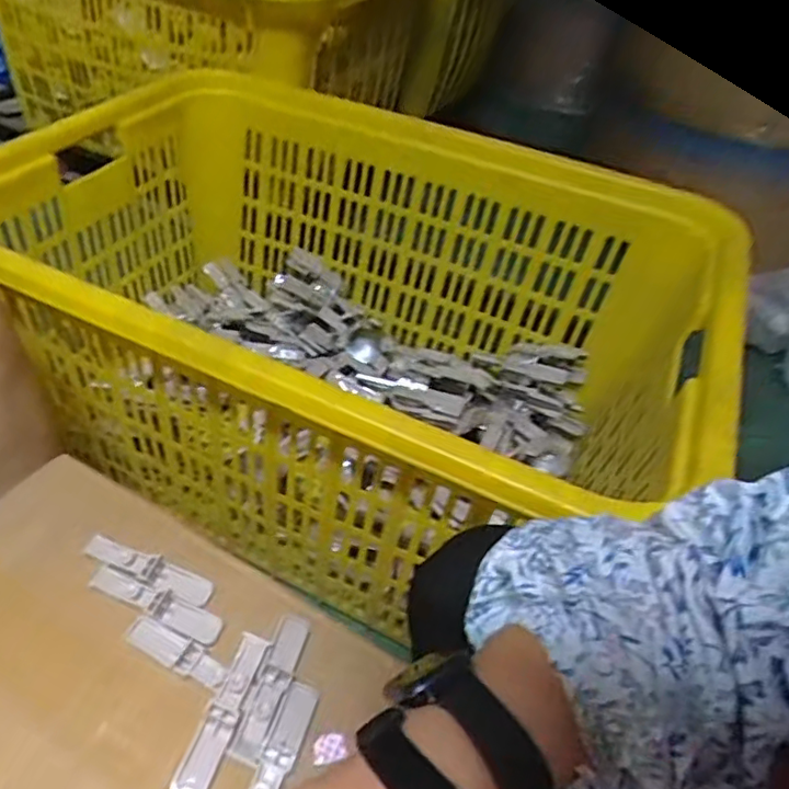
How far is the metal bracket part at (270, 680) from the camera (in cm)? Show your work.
Edges: (299, 617), (238, 759)
Actual size ≈ 9.9 cm
Size in the image = √((299 - 238)² + (759 - 617)²) = 155 px
Focal length ≈ 640 px
Depth = focal length · actual size / size in the image = 640 · 9.9 / 155 = 40.9 cm
